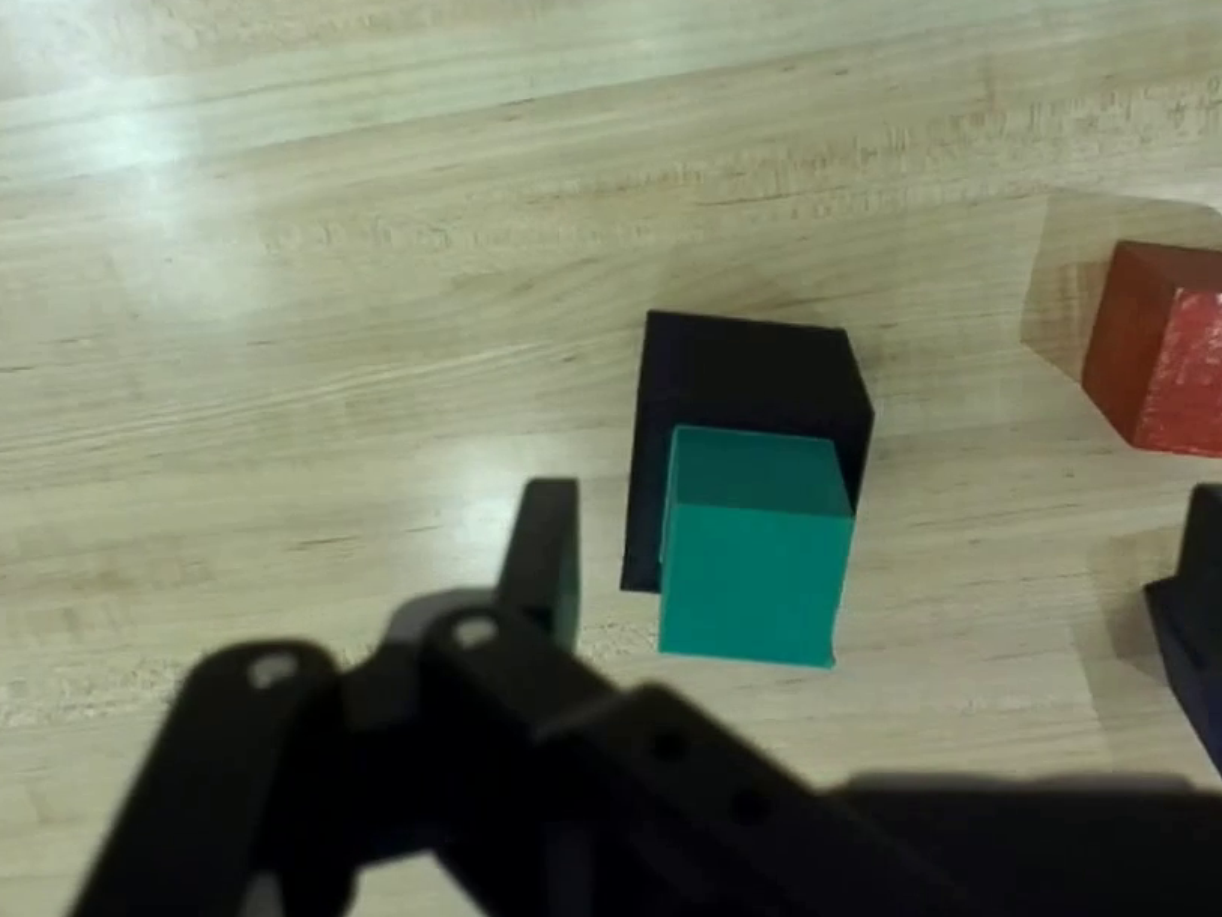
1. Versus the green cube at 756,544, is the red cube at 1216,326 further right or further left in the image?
Right.
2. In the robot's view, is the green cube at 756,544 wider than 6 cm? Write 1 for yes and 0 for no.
0
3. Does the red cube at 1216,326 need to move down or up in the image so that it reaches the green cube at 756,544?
Down.
